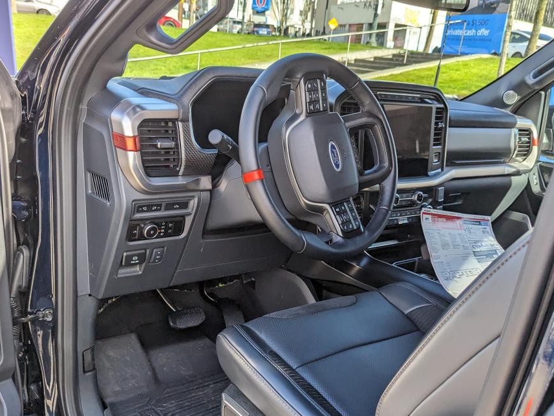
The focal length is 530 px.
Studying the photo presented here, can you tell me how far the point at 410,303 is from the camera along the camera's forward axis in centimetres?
170

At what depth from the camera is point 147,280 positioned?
1.89m

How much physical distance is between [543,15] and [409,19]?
5.76m

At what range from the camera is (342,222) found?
1711mm

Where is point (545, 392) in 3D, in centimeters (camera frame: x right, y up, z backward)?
(29, -20, -57)

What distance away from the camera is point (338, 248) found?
167 cm

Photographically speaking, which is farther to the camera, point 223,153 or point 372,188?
point 372,188

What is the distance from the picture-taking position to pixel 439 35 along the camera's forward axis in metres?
5.98

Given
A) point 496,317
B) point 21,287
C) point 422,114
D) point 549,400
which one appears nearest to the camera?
point 549,400

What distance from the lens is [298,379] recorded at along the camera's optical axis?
50.1 inches

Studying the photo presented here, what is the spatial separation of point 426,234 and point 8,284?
1665 millimetres

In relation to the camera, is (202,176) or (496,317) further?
(202,176)

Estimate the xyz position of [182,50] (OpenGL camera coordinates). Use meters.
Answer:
(-0.26, 0.43, -1.46)

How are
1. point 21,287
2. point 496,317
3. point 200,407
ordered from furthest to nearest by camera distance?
point 200,407
point 21,287
point 496,317

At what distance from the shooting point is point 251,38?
10539mm

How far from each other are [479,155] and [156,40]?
1878 mm

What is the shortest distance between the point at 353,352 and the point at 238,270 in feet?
2.65

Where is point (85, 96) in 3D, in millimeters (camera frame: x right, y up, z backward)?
(-587, 343, -1636)

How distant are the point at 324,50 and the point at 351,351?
9.16 m

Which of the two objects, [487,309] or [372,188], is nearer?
[487,309]

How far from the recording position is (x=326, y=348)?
142 cm

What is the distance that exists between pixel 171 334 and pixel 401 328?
1.10m

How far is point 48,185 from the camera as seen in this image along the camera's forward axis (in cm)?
160
